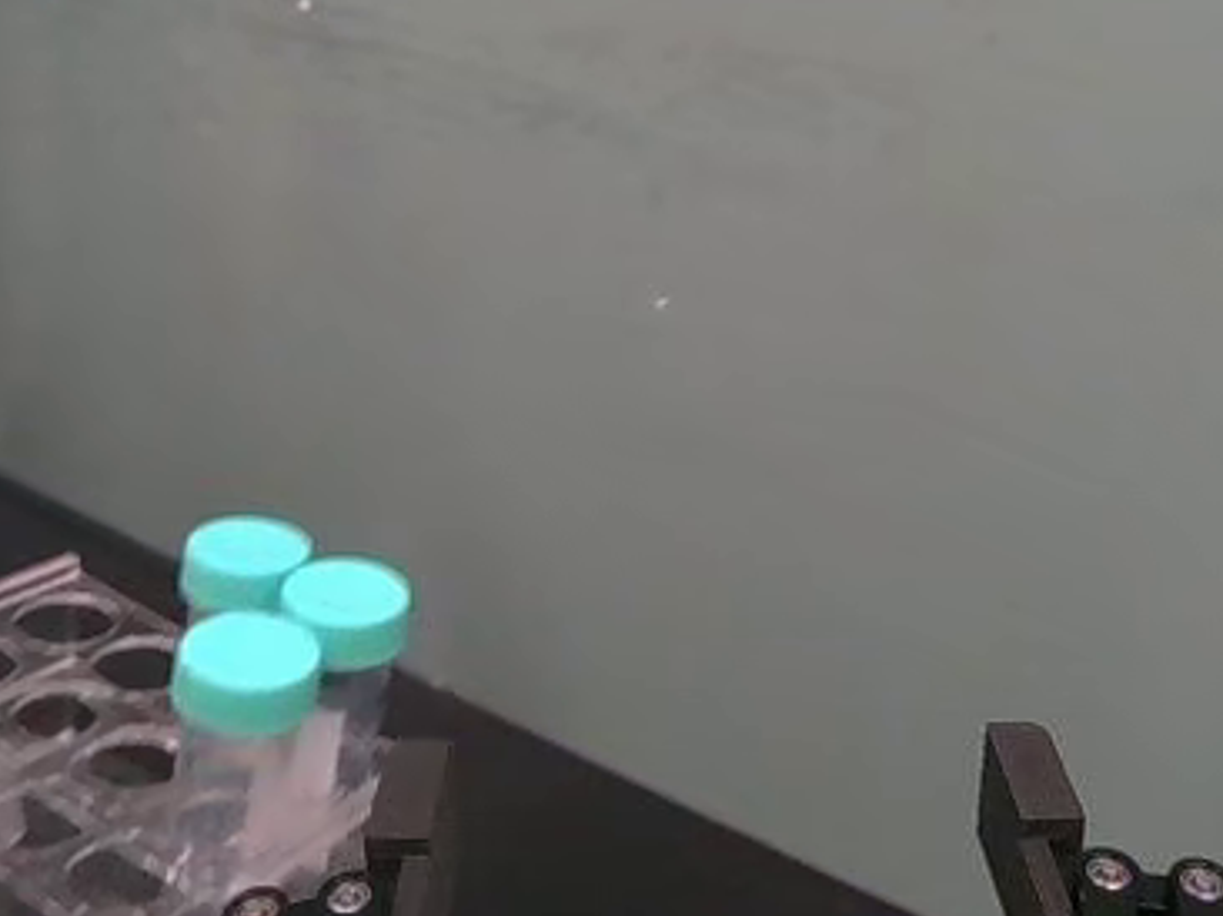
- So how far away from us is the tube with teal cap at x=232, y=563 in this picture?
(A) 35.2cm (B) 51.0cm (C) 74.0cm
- A
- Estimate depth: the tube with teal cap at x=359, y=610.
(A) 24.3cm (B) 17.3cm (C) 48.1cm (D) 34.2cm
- D
